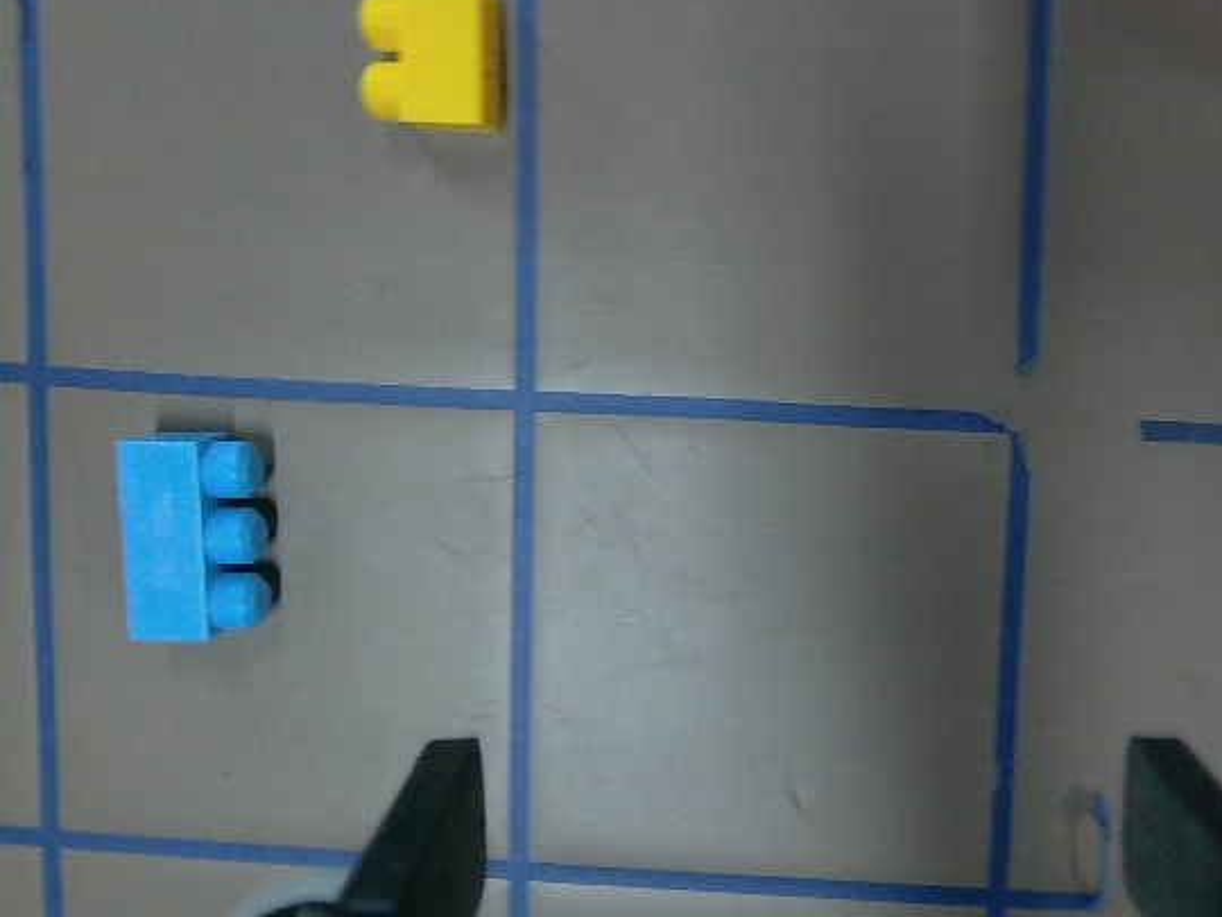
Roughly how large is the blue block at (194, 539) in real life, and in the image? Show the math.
Physical span ≈ 9.8 cm
Opposite edges: (187, 434), (202, 640)
Span in pixels = sqrt((202 - 187)^2 + (640 - 434)^2) = 207 px
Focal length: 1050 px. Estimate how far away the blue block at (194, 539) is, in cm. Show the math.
Depth = focal length * physical span / span in pixels = 1050 * 9.8 / 207 = 49.7 cm
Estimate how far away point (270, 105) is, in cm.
50.2
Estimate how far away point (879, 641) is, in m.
0.517
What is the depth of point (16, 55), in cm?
50.2
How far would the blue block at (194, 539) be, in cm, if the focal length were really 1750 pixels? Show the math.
Depth = focal length * physical span / span in pixels = 1750 * 9.8 / 207 = 82.9 cm
